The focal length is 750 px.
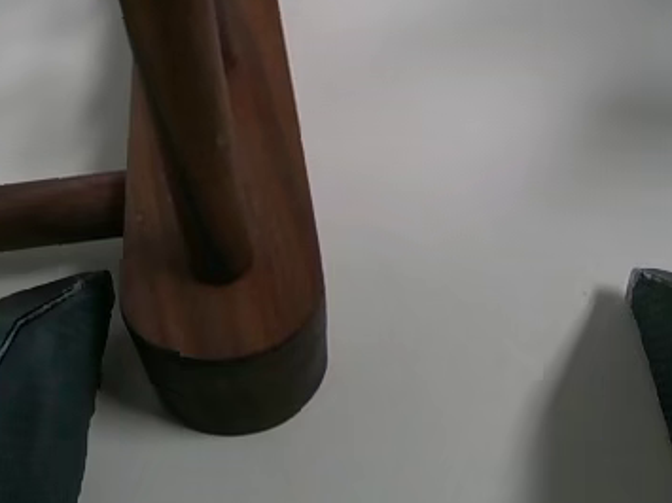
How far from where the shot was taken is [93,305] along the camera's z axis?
0.094 meters

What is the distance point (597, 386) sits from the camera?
100 mm

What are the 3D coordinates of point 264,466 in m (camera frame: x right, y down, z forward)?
(-0.009, 0.026, 0.092)

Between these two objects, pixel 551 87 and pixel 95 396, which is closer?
pixel 95 396

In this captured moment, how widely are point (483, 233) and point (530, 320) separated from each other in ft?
0.050

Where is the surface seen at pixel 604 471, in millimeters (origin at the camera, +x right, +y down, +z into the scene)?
(33, 27, 93)

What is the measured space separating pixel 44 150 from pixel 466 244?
70 millimetres

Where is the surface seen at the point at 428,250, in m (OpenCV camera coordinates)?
(0.013, 0.000, 0.110)

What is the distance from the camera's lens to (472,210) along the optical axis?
0.114 meters

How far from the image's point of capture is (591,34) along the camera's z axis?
13.7 cm

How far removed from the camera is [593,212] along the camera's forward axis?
0.114 m

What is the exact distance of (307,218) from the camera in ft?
0.303

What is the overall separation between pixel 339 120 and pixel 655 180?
1.99 inches

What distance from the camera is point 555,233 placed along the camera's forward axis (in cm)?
11.2

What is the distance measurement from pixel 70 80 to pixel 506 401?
3.68 inches

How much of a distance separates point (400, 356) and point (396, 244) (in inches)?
0.71

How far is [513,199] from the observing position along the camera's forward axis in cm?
11.5

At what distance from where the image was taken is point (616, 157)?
120mm

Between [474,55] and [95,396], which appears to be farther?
[474,55]

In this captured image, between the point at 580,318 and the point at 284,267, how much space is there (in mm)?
44

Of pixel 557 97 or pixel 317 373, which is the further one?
pixel 557 97
